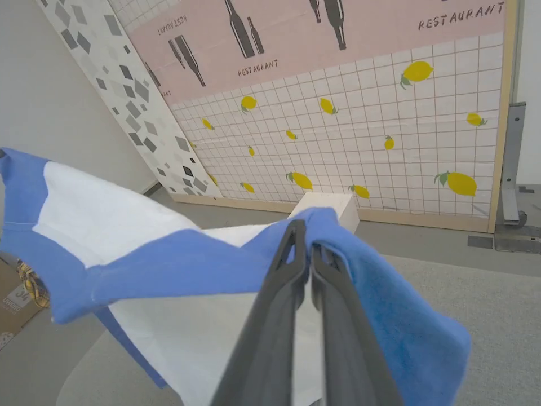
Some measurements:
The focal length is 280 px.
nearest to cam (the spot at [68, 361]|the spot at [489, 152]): spot at [489, 152]
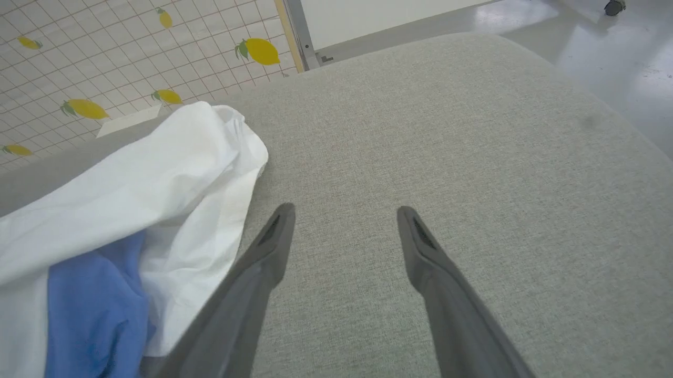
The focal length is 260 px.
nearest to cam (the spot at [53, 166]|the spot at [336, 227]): spot at [336, 227]
